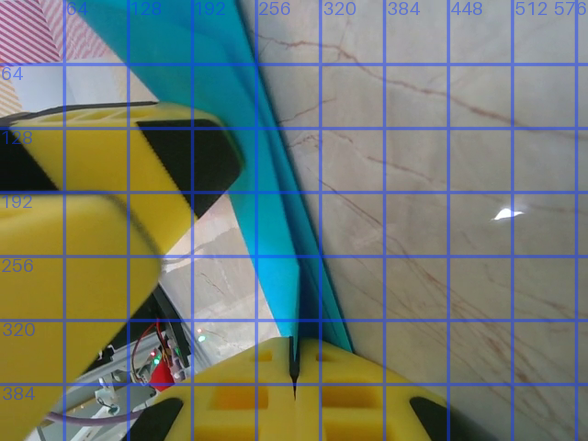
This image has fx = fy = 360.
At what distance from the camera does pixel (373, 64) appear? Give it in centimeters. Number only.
5.0

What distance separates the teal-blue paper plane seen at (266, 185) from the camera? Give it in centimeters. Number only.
8.4

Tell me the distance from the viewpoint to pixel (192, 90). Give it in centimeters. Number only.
9.0

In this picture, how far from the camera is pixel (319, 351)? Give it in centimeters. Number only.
8.1

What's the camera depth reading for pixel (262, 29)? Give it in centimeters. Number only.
7.0

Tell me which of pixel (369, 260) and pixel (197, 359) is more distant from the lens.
pixel (197, 359)

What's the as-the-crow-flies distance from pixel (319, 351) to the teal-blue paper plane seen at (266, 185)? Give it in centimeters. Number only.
4.0

